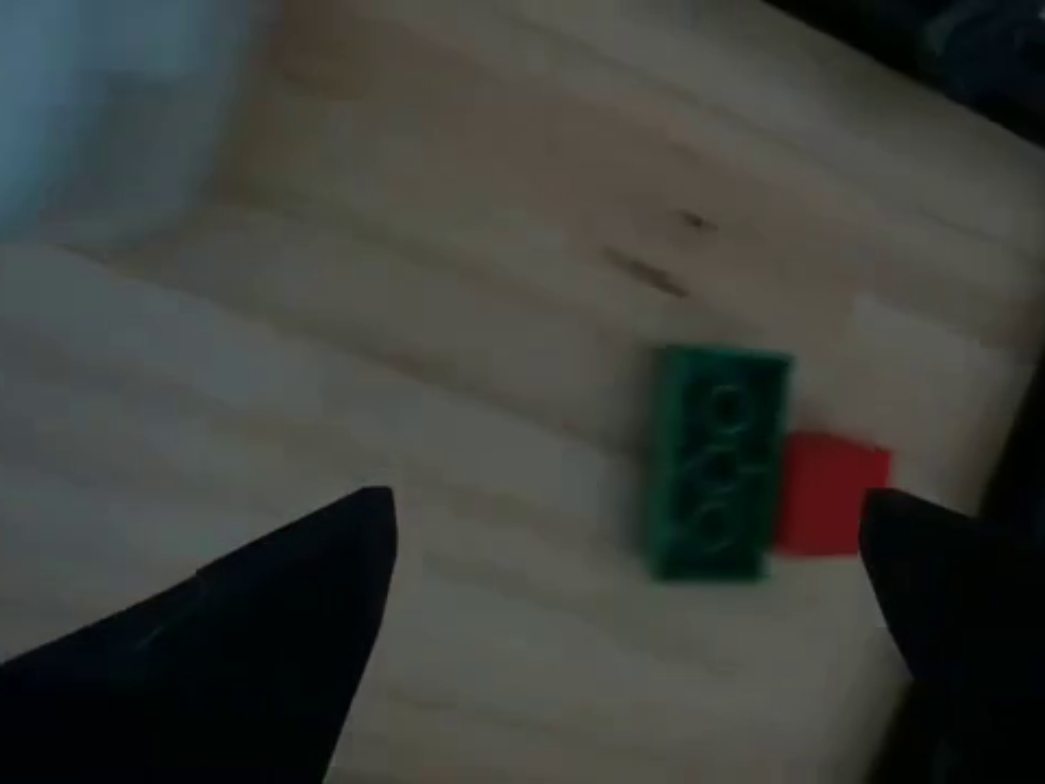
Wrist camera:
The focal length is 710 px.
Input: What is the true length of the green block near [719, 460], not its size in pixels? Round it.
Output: Estimated 0.07 m.
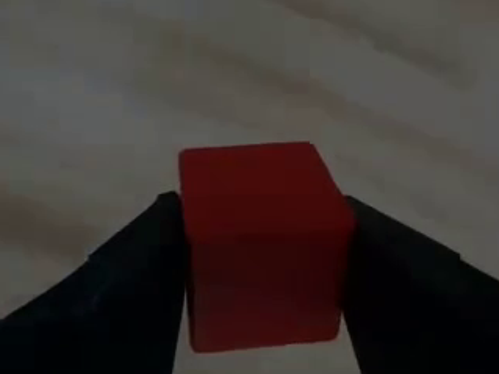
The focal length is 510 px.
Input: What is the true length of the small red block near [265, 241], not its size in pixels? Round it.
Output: Estimated 0.04 m.
